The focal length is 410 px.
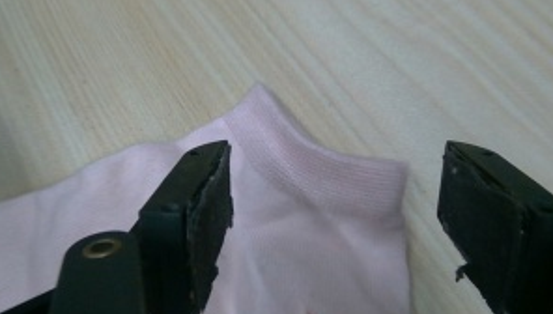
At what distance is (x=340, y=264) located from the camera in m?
0.13

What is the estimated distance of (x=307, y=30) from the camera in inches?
5.98

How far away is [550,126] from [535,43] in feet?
0.10

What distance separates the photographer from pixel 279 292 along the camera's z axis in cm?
12.5

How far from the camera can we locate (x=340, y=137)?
0.453ft

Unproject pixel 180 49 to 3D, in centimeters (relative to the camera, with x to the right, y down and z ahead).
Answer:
(-3.6, -4.1, 15.6)

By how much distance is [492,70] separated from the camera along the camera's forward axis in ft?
0.45

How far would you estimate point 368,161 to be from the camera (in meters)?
0.13

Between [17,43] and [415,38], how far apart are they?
15.6cm

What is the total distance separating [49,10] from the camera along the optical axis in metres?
0.17

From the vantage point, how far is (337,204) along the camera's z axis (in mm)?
131

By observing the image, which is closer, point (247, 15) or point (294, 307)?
point (294, 307)

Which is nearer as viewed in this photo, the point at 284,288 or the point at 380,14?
the point at 284,288

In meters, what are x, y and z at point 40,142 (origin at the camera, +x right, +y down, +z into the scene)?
(-0.085, -0.005, 0.151)

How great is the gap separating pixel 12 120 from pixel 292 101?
0.344 feet

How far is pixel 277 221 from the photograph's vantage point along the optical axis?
0.13 m

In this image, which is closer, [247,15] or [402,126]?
[402,126]

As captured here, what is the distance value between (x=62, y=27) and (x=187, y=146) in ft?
0.25

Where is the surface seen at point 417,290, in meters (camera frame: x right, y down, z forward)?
(0.043, 0.040, 0.121)

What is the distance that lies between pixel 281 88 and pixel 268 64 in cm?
1.1
